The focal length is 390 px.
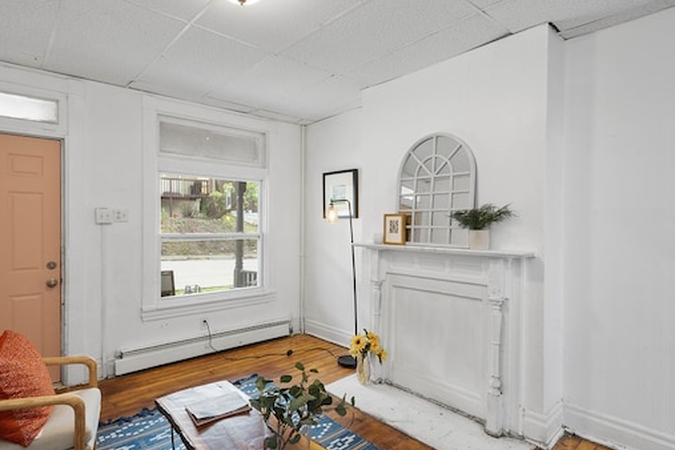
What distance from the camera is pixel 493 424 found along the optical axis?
8.17 ft

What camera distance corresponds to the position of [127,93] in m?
3.53

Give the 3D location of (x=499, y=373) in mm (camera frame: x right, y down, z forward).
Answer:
(1042, 954, 2521)

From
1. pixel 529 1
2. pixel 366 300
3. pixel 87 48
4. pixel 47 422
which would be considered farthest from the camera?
pixel 366 300

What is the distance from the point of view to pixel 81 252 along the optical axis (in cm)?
328

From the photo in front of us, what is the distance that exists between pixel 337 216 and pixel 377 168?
34.2 inches

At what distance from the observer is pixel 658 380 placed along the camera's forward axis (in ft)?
7.34

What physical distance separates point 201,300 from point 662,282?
145 inches

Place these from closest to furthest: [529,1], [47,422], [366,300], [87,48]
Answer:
1. [47,422]
2. [529,1]
3. [87,48]
4. [366,300]

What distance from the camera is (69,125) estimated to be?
3223mm

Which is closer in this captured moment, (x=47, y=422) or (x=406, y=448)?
(x=47, y=422)

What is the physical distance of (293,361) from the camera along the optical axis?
12.6 feet

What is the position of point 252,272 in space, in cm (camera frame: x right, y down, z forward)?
(-98, 54, 449)

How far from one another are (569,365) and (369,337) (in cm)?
138

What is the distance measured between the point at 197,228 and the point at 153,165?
0.76 meters

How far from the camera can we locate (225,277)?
14.0ft

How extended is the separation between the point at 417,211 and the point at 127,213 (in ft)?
8.44

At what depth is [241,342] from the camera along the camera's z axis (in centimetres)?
419

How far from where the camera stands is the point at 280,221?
4608mm

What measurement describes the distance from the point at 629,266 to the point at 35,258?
4.21 m

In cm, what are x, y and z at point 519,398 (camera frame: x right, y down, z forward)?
(114, 109, 246)

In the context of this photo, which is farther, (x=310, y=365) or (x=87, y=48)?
(x=310, y=365)
